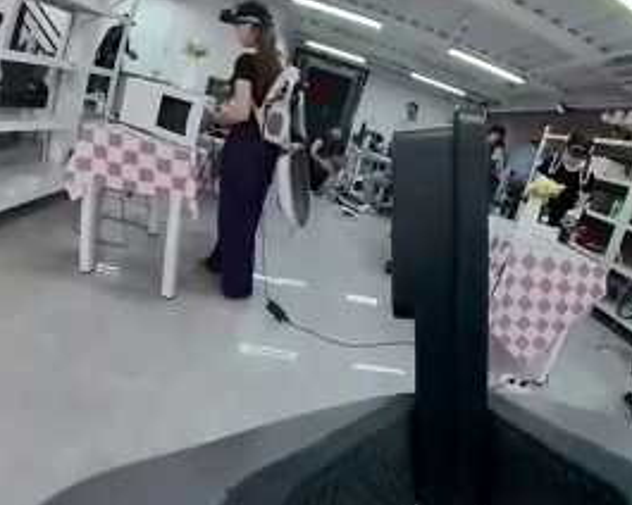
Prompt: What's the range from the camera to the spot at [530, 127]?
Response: 4521 mm

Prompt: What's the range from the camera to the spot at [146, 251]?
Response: 2383 mm

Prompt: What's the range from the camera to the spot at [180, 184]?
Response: 1704 mm

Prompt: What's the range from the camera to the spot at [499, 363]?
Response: 1867 mm

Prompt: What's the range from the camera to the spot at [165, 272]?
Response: 1877 mm

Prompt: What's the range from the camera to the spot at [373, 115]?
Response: 4871 mm

